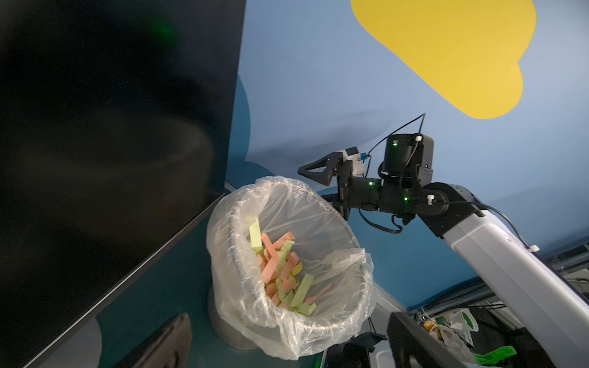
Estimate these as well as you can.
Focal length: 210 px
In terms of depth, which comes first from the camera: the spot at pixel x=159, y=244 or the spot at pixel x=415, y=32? spot at pixel x=159, y=244
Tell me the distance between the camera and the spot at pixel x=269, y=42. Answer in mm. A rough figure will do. 472
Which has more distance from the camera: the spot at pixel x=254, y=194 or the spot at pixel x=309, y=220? spot at pixel x=309, y=220
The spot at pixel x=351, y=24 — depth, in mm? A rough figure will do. 404
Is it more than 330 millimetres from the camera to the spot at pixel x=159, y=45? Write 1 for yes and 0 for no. 0
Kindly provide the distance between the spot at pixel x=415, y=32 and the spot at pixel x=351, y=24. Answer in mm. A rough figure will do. 119
